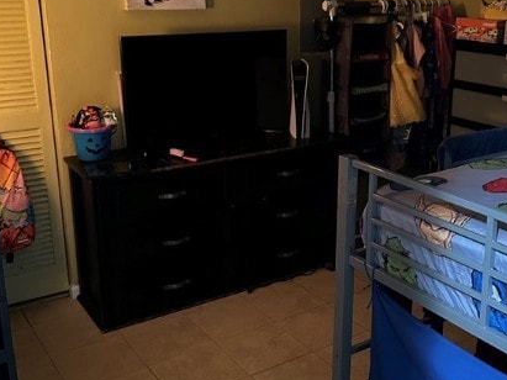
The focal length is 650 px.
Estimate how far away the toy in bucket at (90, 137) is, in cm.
305.1
